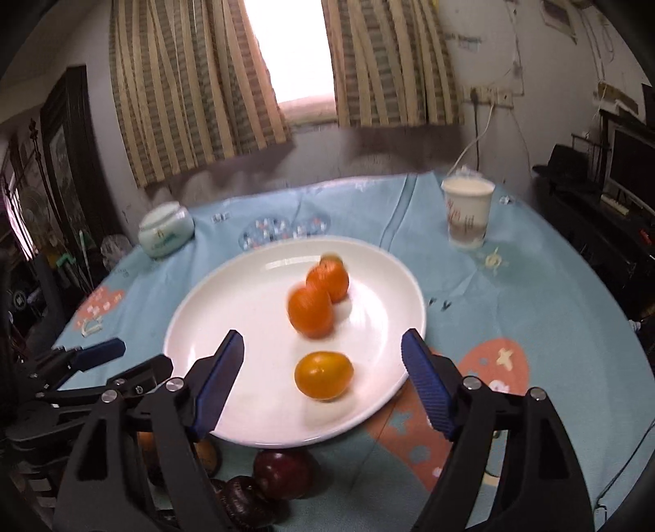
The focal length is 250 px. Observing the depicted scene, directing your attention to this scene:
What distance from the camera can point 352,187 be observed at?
0.52 metres

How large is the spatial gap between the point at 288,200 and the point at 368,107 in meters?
0.53

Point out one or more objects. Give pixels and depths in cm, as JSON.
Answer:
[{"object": "round orange fruits", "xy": [311, 312], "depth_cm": 21.4}, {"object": "wide white ceramic plate", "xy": [213, 327], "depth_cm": 26.0}]

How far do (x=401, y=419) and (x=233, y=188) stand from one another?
45.38 inches

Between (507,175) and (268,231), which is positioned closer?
(268,231)

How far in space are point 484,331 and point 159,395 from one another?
0.24 metres

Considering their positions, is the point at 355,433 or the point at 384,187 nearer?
the point at 355,433

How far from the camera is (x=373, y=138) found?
0.90 m

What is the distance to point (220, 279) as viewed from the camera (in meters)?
0.30

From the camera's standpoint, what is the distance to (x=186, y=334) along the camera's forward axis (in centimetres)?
23.7

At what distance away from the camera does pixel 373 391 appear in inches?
6.51

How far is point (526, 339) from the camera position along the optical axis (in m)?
0.17

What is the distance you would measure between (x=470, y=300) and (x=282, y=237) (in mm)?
305

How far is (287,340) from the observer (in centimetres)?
23.5

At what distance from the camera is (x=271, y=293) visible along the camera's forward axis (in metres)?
0.29

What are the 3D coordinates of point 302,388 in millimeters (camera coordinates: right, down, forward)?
(-16, 87, 167)

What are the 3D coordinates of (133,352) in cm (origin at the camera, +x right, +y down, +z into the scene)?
(-25.1, 11.3, 24.8)
